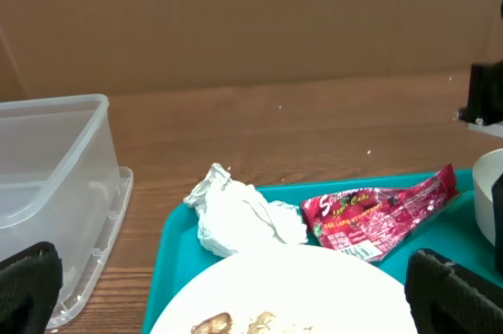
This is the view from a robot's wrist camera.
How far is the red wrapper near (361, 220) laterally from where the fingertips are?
Right by 0.11 meters.
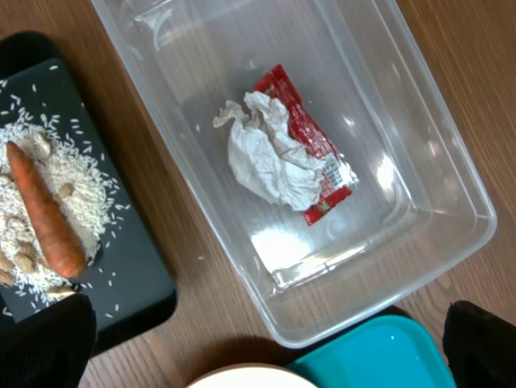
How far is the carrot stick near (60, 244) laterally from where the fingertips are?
Left by 0.18 meters.
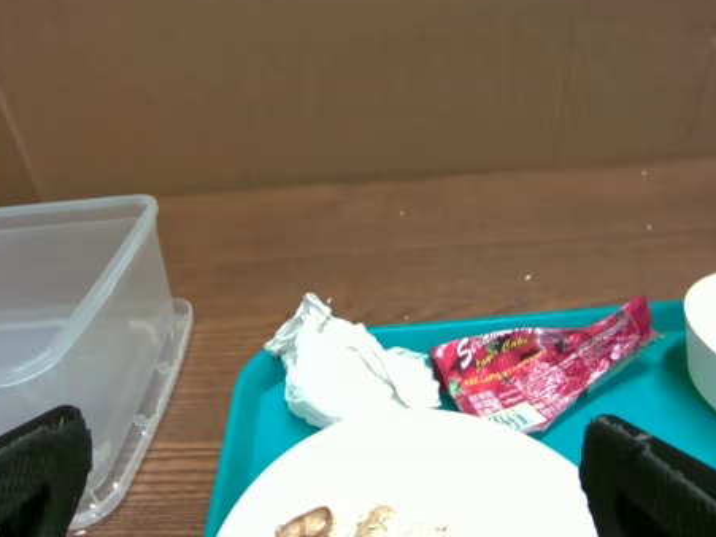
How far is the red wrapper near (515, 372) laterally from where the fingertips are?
Right by 0.10 meters.
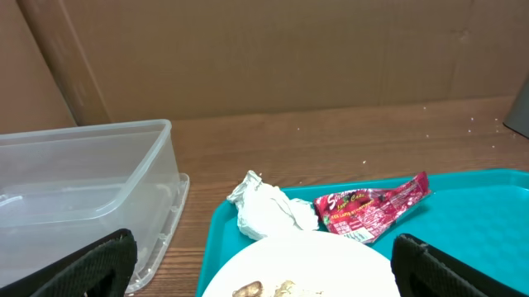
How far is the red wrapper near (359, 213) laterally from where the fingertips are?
Right by 0.11 meters.
